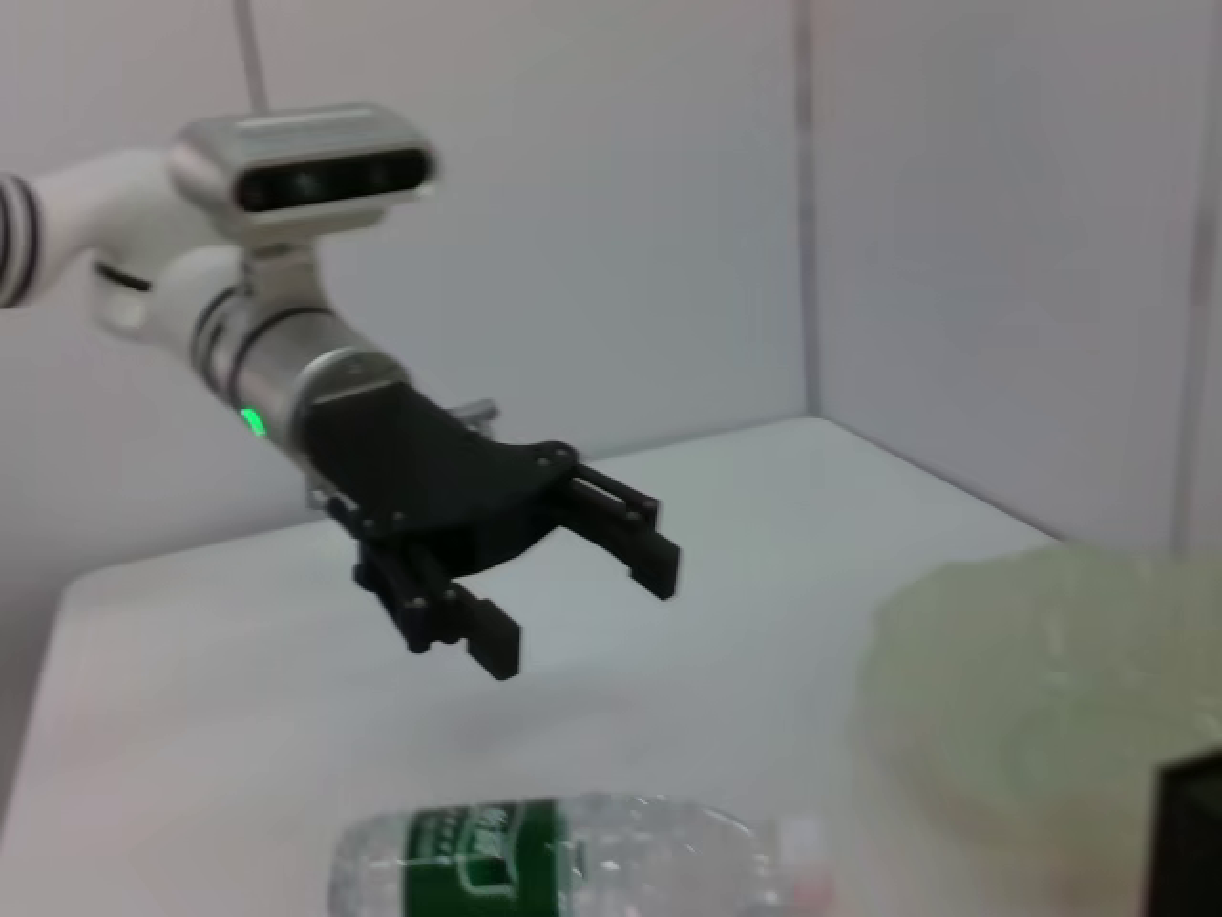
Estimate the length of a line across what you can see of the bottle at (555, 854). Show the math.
Physical size ≈ 15.4 cm
Edges: (335, 854), (764, 854)
Apparent size = 764 − 335 = 429 px
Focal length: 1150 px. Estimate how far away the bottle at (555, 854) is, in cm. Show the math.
Distance from the camera = focal length × physical size ÷ apparent size = 1150 × 15.4 ÷ 429 = 41.3 cm
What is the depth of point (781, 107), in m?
0.902
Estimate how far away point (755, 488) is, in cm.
85.0
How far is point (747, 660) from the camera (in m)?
0.621
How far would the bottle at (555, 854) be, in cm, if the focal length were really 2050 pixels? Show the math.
Distance from the camera = focal length × physical size ÷ apparent size = 2050 × 15.4 ÷ 429 = 73.6 cm
